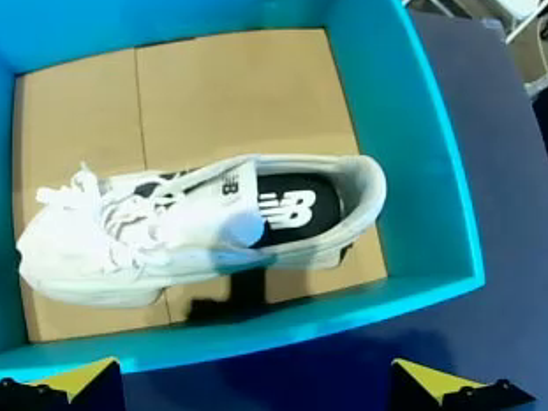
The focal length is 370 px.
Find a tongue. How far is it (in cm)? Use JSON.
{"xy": [219, 212], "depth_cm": 22.3}
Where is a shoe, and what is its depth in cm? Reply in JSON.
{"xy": [110, 242], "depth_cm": 23.6}
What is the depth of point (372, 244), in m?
0.348
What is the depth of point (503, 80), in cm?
41.4
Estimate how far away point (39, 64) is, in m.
0.318
